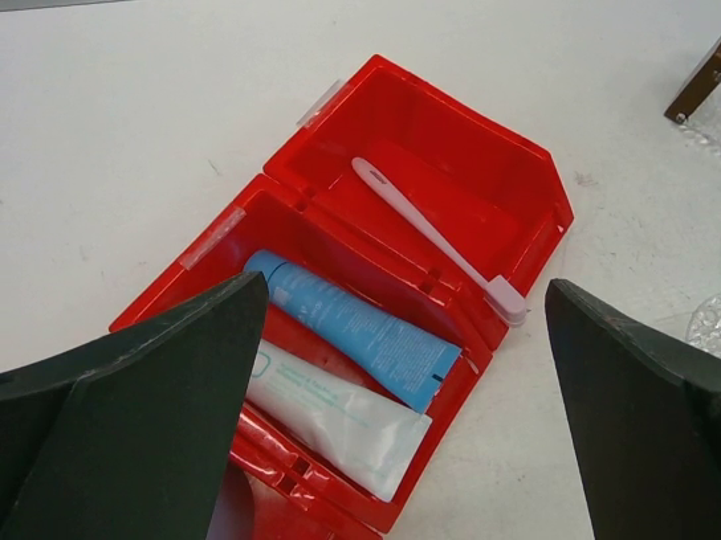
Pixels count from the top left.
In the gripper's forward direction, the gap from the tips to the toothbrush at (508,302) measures 74 millimetres.
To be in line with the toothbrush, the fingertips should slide 53 millimetres to the right.
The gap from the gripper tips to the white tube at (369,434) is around 165 millimetres.
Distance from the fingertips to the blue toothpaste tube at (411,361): 167 millimetres.
